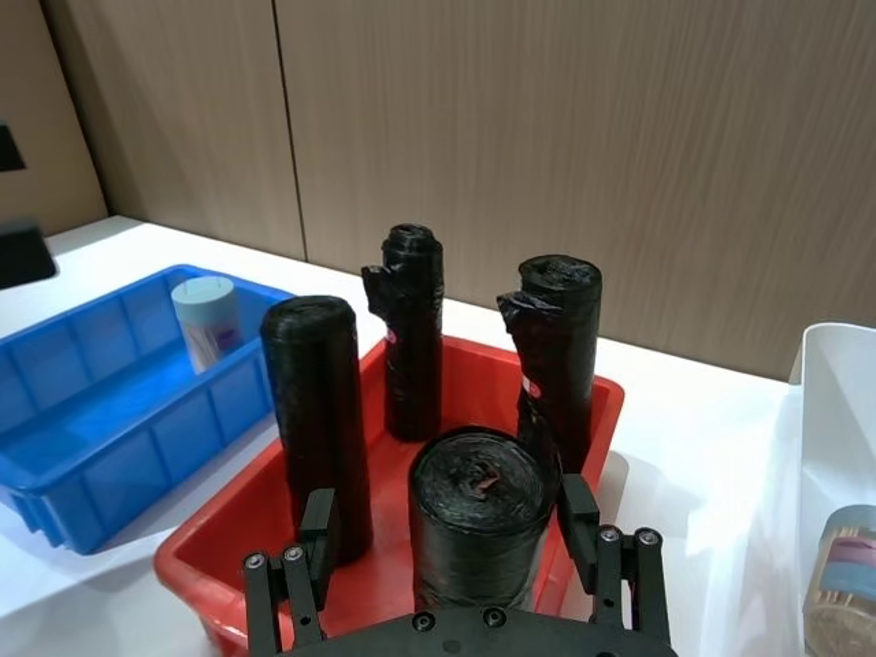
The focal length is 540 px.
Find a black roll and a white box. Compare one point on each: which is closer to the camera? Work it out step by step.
Black roll: pixel (479, 520), depth ≈ 15.3 cm
White box: pixel (821, 411), depth ≈ 36.5 cm
Compare the depths: 15.3 < 36.5
Closer: black roll
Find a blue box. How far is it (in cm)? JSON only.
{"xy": [84, 411], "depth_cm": 44.0}
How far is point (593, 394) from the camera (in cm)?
36.4
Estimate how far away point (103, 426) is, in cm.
42.9
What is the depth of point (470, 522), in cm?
15.3
